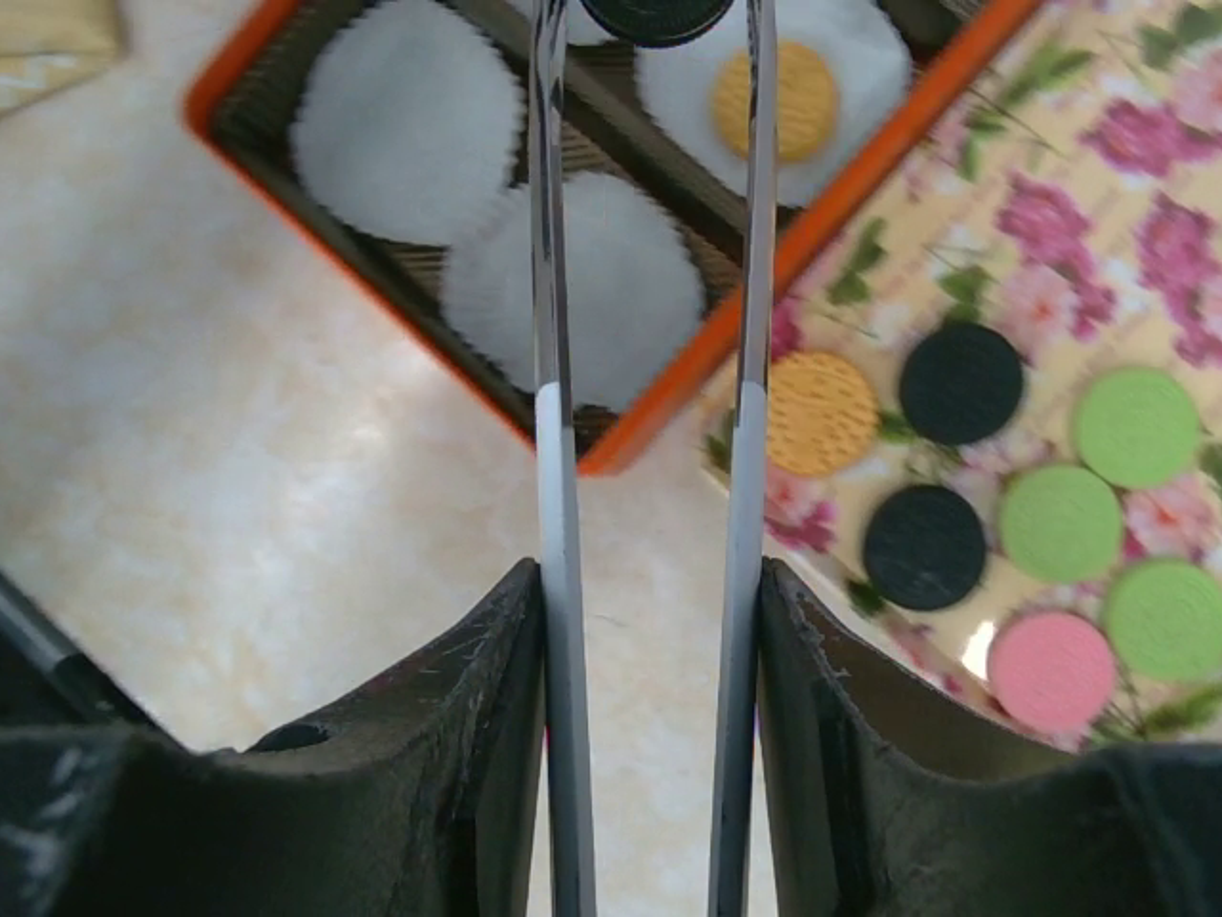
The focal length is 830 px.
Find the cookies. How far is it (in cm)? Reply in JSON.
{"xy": [1135, 426], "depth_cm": 30.0}
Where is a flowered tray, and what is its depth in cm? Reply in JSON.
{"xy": [1093, 251], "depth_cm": 31.0}
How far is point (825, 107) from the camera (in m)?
0.309
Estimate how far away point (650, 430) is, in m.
0.294
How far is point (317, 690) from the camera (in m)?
0.338
